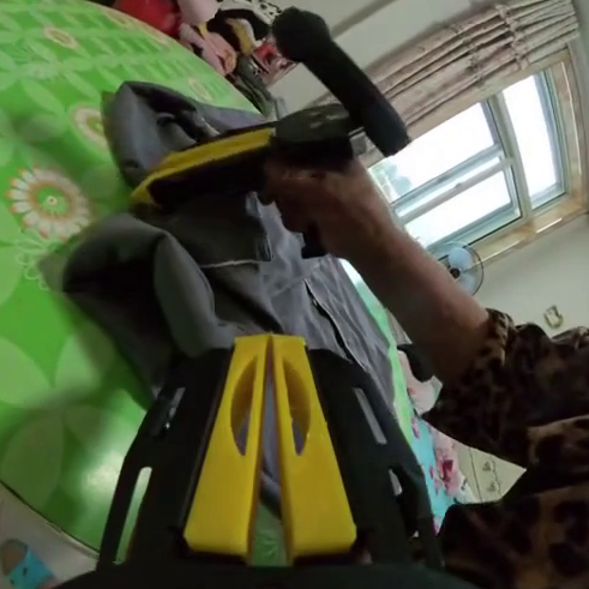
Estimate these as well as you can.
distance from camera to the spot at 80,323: 198 millimetres
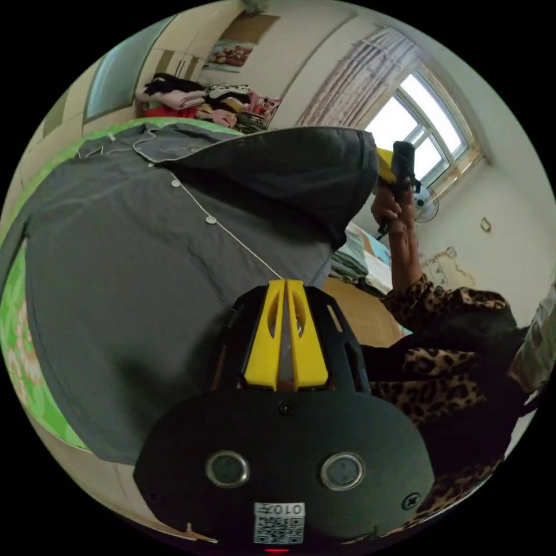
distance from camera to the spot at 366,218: 2517 millimetres
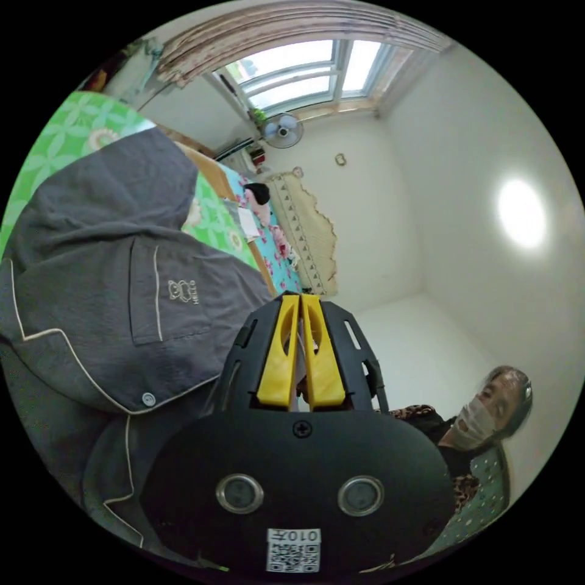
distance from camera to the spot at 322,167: 2535 millimetres
